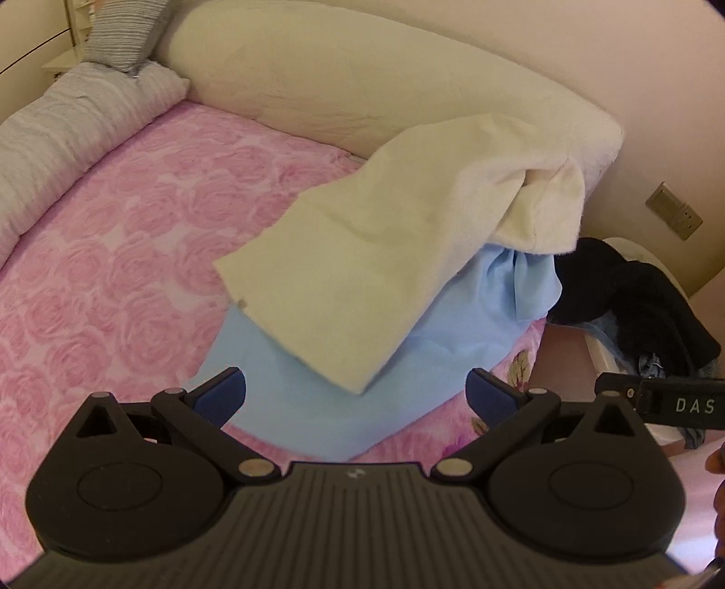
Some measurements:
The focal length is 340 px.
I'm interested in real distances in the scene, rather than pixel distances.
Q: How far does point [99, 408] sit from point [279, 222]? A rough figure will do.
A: 45 centimeters.
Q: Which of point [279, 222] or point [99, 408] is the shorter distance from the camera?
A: Point [99, 408].
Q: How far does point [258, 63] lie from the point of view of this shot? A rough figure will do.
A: 56 centimeters.
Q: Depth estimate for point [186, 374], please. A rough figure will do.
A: 38 centimeters.
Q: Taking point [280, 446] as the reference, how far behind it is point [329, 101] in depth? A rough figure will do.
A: 22 centimeters.
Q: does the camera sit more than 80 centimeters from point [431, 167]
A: No.
